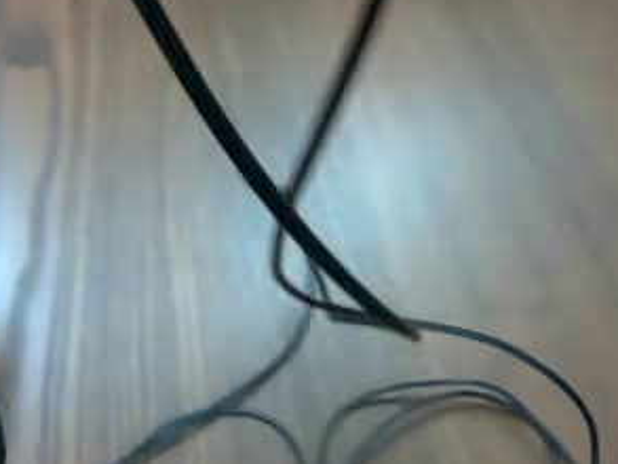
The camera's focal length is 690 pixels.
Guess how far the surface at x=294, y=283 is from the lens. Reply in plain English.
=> The surface at x=294, y=283 has a depth from the camera of 481 mm.
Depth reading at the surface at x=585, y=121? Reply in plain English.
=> The surface at x=585, y=121 has a depth from the camera of 548 mm.
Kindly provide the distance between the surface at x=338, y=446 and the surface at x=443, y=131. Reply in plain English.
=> The 3D distance between the surface at x=338, y=446 and the surface at x=443, y=131 comes to 256 mm.
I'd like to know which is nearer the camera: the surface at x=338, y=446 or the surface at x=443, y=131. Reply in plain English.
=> Weighing the surface at x=338, y=446 against the surface at x=443, y=131 for camera distance, the nearer is the surface at x=338, y=446.
